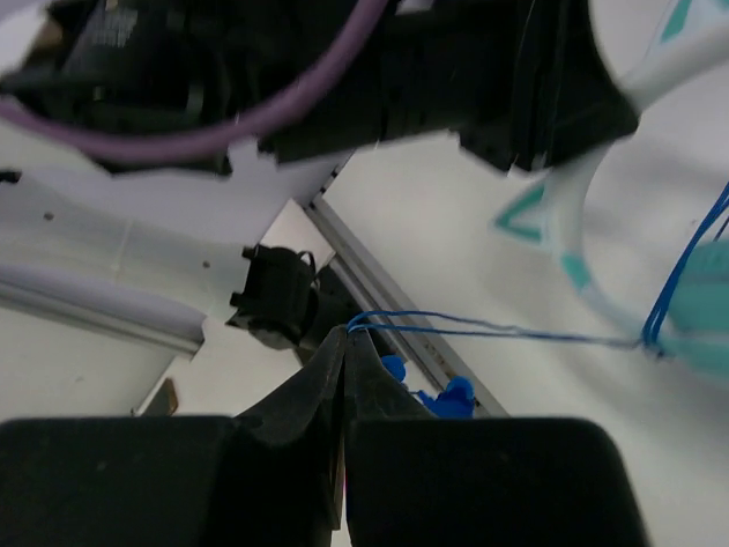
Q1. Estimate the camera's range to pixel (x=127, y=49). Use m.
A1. 0.169

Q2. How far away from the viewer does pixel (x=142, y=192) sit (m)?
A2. 0.639

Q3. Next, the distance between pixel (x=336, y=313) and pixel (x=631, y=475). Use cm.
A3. 29.4

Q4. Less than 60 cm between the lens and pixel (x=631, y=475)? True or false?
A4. True

